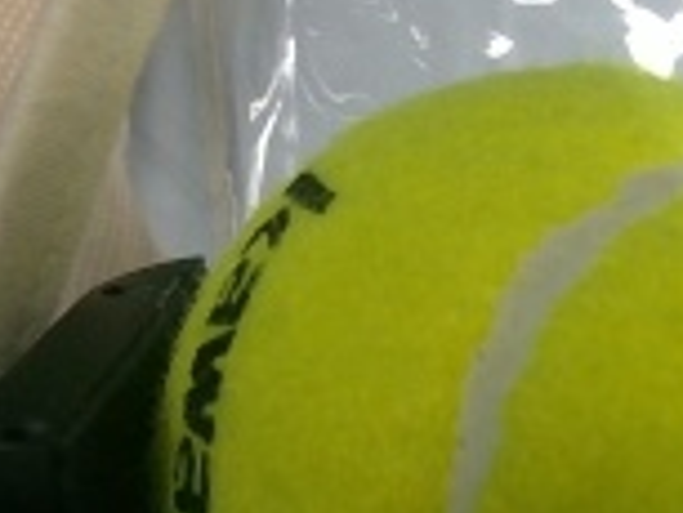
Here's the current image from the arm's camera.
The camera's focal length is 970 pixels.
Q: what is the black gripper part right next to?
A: it's right next to the left side of the tennis ball.
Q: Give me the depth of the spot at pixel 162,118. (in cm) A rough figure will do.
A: 30
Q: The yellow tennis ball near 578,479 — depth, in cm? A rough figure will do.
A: 6
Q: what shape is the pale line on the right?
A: a long curved band
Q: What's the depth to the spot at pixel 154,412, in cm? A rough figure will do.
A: 8
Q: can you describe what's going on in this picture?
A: a bright yellow-green tennis ball with black lettering and a pale seam fills most of the view. a dark gripper part is at the lower left, right by the ball. behind them there's some shiny clear plastic and a beige strip.
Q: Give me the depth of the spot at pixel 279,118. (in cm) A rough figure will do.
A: 31
